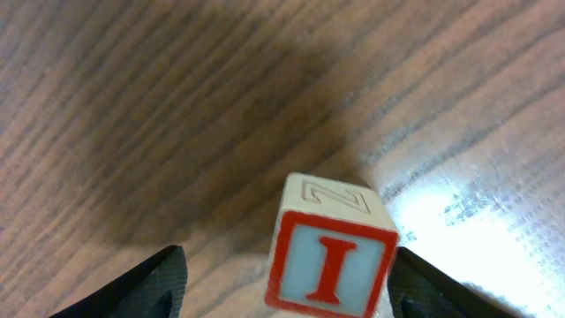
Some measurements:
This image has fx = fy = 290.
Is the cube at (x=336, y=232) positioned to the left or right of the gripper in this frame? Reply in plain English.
Right, I think.
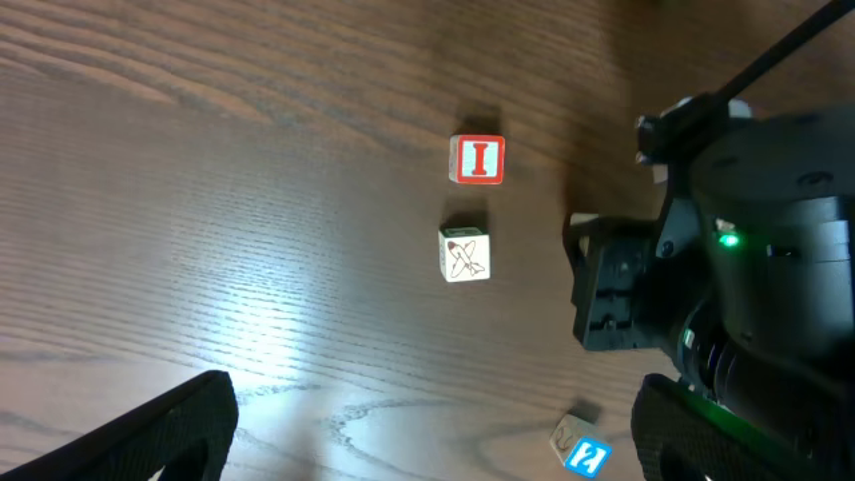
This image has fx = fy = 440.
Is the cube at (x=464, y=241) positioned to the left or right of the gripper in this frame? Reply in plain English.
Right, I think.
